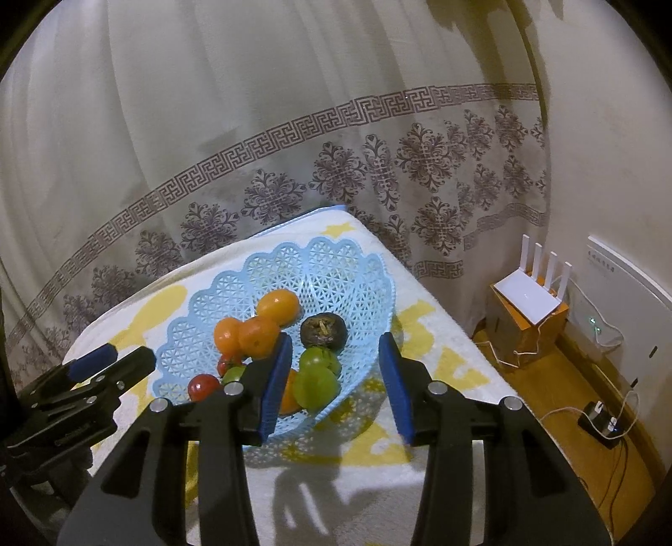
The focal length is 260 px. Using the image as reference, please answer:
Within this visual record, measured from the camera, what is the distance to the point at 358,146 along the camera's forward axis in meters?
0.485

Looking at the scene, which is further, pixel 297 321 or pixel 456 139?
pixel 456 139

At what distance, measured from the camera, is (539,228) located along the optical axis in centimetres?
64.0

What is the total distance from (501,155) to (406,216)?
0.432 m

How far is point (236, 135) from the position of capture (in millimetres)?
433

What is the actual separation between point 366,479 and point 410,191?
509 millimetres

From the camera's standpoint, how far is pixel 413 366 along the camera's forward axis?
0.091 m

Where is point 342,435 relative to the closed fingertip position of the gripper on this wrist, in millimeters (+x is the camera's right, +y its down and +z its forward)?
(5, 69, 17)

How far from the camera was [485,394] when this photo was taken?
0.443 ft

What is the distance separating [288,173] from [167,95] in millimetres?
323

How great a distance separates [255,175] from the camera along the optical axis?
489mm

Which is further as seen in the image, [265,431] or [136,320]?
[136,320]

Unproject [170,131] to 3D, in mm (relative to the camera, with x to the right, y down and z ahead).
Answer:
(-327, -288, 383)

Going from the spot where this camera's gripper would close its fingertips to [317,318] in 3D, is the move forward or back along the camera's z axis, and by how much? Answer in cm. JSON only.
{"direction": "forward", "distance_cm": 8.0}

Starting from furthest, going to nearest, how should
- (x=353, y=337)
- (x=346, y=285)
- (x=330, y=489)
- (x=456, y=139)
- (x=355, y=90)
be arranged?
(x=456, y=139), (x=355, y=90), (x=346, y=285), (x=353, y=337), (x=330, y=489)

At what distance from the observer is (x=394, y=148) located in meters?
0.443

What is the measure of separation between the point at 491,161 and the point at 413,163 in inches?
12.97

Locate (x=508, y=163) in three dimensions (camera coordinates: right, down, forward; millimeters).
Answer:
(543, -346, 608)

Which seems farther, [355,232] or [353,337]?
[355,232]

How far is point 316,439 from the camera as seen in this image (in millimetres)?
148

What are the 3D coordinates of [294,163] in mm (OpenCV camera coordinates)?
(-80, -228, 487)

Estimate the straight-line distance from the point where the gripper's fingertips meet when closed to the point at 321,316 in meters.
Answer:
0.084

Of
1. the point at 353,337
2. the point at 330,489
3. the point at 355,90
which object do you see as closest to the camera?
the point at 330,489

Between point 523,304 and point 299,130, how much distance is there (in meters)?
0.802

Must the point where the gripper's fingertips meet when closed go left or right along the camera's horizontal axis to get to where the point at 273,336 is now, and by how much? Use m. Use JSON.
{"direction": "left", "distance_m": 0.051}

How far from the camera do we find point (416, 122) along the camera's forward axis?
1.366 ft

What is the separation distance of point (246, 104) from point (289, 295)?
1.336 feet
